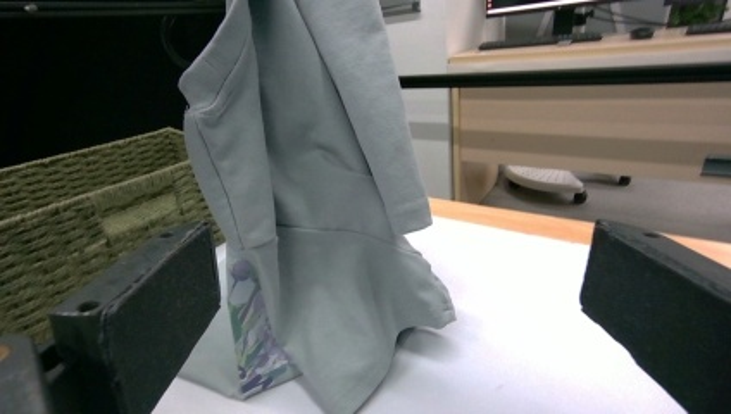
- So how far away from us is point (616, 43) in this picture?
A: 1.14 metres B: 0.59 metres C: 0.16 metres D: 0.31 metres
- A
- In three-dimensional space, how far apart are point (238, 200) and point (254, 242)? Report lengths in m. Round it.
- 0.03 metres
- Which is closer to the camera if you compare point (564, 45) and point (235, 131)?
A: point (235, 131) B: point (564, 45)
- A
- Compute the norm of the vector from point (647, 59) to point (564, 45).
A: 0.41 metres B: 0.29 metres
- B
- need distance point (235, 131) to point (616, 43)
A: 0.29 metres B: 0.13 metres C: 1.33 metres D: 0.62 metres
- C
